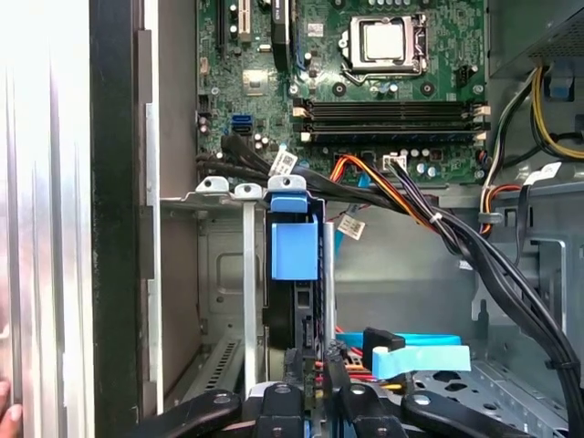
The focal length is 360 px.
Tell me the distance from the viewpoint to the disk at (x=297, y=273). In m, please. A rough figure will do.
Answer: 0.17 m
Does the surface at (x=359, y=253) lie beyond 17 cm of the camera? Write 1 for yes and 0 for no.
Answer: 1
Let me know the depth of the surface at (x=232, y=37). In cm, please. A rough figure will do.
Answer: 30 cm
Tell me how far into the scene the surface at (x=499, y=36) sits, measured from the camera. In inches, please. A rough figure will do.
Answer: 12 in
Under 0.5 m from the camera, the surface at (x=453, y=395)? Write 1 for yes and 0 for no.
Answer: 1
